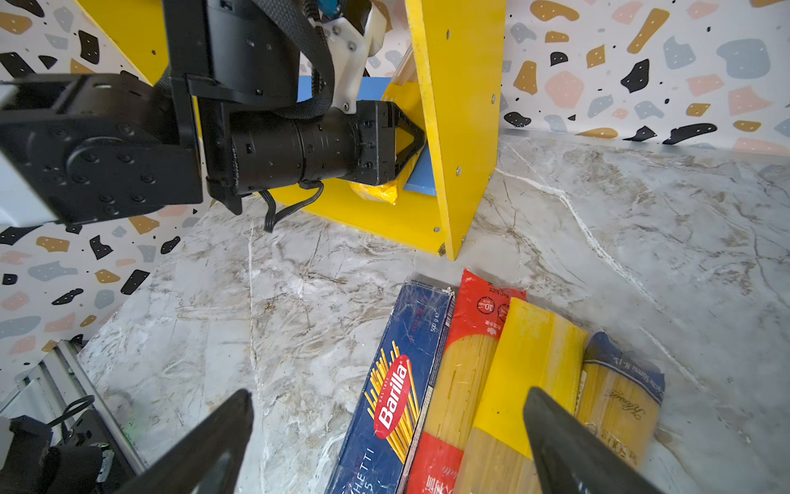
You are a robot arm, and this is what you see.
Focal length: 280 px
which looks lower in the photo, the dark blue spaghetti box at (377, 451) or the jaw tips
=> the dark blue spaghetti box at (377, 451)
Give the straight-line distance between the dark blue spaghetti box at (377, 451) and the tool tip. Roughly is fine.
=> roughly 25 cm
